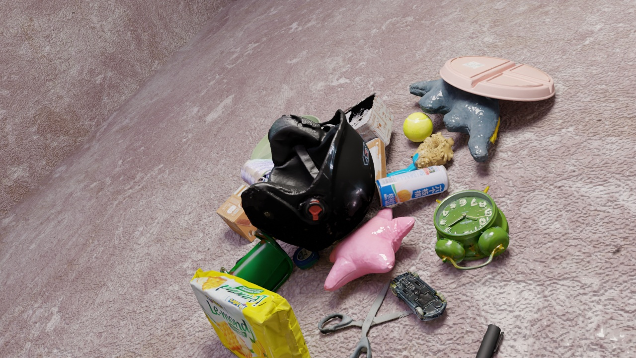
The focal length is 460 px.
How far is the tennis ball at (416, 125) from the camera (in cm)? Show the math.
Edges: (417, 112), (417, 142)
Real size ≈ 6.7 cm
Apparent size = 142 - 112 = 30 px
Distance = focal length * real size / apparent size = 460 * 6.7 / 30 = 102.7 cm
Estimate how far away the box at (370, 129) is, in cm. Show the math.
Edges: (351, 106), (385, 176)
Real size ≈ 17.2 cm
Apparent size = sqrt((385 - 351)^2 + (176 - 106)^2) = 78 px
Distance = focal length * real size / apparent size = 460 * 17.2 / 78 = 101.4 cm
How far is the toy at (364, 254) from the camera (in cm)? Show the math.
Edges: (323, 288), (413, 217)
Real size ≈ 19.9 cm
Apparent size = sqrt((413 - 323)^2 + (288 - 217)^2) = 115 px
Distance = focal length * real size / apparent size = 460 * 19.9 / 115 = 79.6 cm
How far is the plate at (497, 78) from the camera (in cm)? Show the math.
Edges: (439, 70), (554, 89)
Real size ≈ 24.0 cm
Apparent size = sqrt((554 - 439)^2 + (89 - 70)^2) = 117 px
Distance = focal length * real size / apparent size = 460 * 24.0 / 117 = 94.4 cm
